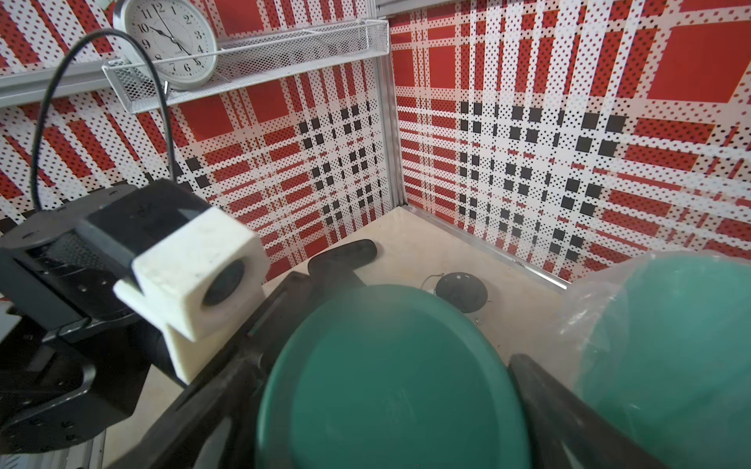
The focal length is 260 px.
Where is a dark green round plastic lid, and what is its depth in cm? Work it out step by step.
Position in the image: (389, 388)
Opposite edges: (269, 376), (509, 376)
Span in the image = 509 - 269 = 240 px
Actual span ≈ 7.1 cm
Depth = focal length × actual span / span in the image = 260 × 7.1 / 240 = 7.7 cm
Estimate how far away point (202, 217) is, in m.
0.089
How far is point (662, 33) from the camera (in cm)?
30.1
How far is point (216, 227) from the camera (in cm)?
8.8
